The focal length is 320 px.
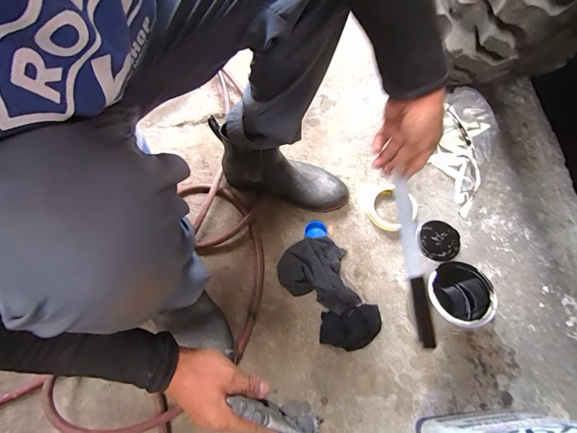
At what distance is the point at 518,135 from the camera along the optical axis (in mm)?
738

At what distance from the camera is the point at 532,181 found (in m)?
0.679

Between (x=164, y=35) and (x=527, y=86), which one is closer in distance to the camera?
(x=164, y=35)

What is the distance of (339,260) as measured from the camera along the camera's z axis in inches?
23.61

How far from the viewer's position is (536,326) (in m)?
0.554

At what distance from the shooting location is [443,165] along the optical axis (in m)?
0.688

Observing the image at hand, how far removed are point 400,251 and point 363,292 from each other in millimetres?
113

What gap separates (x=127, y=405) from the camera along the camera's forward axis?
1.636 feet

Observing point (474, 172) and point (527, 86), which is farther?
point (527, 86)

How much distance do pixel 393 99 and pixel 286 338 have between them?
41.2 cm

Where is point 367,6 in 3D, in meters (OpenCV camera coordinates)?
(0.083, -0.219, 0.331)

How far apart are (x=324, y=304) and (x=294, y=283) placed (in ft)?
0.215

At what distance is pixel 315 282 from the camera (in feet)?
1.839

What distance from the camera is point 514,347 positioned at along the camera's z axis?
1.769ft

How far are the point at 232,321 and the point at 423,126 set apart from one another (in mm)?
427

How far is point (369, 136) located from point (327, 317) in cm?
42.6

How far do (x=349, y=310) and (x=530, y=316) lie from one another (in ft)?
1.057

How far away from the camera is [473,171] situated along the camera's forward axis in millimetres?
650

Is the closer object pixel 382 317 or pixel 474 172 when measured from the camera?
pixel 382 317

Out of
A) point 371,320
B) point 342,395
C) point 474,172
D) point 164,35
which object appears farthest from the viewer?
point 474,172

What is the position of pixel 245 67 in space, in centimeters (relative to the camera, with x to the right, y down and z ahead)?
(-10.6, -36.7, 77.9)

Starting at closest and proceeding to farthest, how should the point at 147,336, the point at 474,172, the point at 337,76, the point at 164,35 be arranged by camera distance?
the point at 147,336 → the point at 164,35 → the point at 474,172 → the point at 337,76

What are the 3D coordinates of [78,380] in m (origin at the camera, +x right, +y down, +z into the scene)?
(-0.341, 0.267, 0.515)
